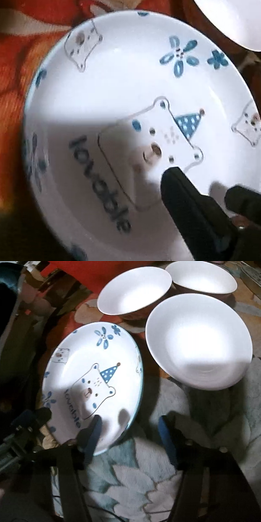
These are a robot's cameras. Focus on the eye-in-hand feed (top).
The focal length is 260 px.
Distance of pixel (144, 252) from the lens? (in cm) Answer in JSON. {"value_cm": 16.0}
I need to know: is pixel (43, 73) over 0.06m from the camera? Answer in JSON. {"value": true}
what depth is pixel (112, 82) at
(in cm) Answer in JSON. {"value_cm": 18.1}
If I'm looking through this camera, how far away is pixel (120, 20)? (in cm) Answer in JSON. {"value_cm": 17.0}
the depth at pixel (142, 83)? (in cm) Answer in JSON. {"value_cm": 19.3}
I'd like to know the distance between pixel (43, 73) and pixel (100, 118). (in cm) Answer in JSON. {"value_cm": 5.3}
